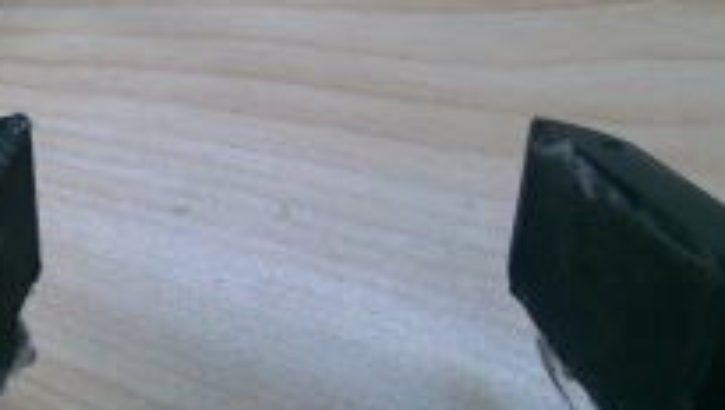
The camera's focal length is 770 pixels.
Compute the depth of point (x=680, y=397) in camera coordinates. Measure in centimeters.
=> 7.8 centimeters
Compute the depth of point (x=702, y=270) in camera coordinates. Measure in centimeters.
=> 7.4 centimeters
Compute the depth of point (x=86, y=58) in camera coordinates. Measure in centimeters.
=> 16.5 centimeters
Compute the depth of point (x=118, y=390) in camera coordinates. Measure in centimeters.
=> 12.5 centimeters
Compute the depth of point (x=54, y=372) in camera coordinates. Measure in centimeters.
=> 12.6 centimeters
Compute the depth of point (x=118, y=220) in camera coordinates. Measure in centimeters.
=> 14.2 centimeters
